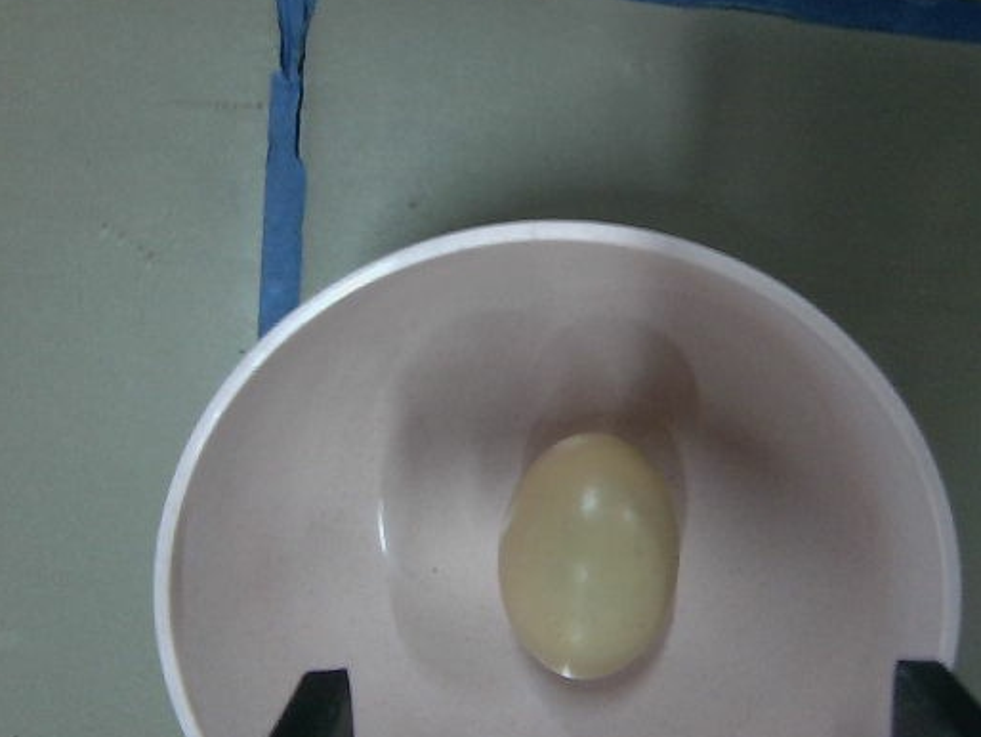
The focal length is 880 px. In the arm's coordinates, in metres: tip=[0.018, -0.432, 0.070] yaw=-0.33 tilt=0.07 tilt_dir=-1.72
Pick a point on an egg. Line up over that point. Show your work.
Egg: at (590, 535)
Going straight down, the gripper lands at: (602, 603)
Offset right in the picture ≈ -0.002 m
Offset up in the picture ≈ 0.015 m
Picture right, in the arm's axes = (cos(yaw), sin(yaw)) = (cos(-0.33), sin(-0.33)) = (0.946, -0.324)
Picture up, in the arm's axes = (-sin(yaw), cos(yaw)) = (0.324, 0.946)
Move = offset right × picture right + offset up × picture up = -0.002 × (0.946, -0.324) + 0.015 × (0.324, 0.946) = (0.003, 0.015) m
Goal = tip + move = (0.018, -0.432) + (0.003, 0.015) = (0.021, -0.417) m
Distance to move = √(0.003² + 0.015²) = 0.015 m
Lined up before moving (within 0.02 m)? 0.015 < 0.02, so yes
